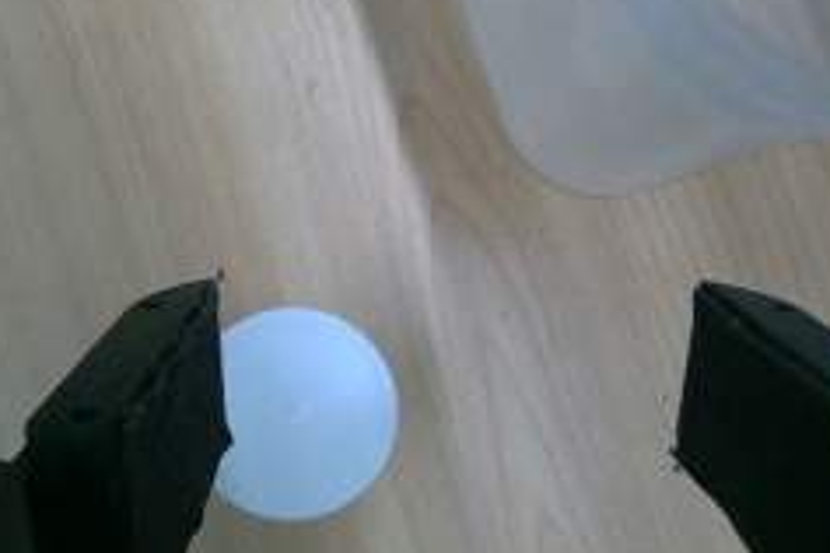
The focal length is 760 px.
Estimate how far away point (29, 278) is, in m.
0.195
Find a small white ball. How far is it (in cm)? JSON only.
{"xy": [302, 411], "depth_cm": 14.5}
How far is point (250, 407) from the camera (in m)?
0.145
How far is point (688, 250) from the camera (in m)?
0.209
